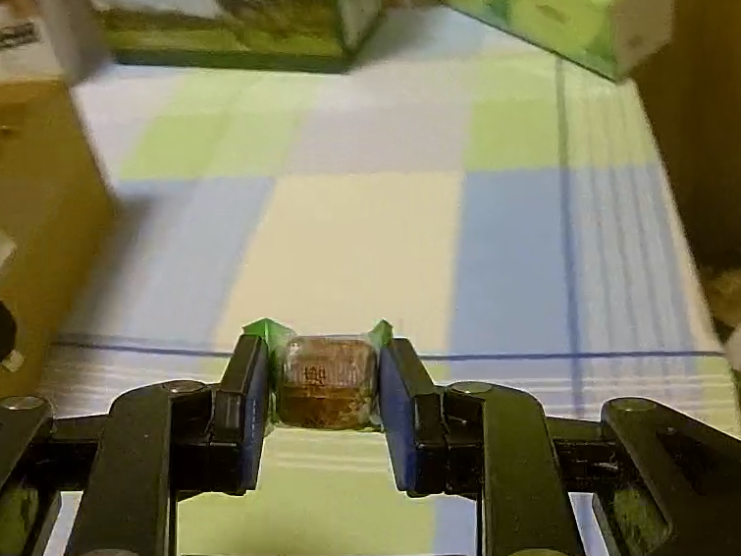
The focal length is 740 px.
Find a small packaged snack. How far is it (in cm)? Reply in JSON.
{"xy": [327, 375], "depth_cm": 12.7}
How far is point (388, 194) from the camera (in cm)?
54.2
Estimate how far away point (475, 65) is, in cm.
66.2
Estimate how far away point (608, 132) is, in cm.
55.3
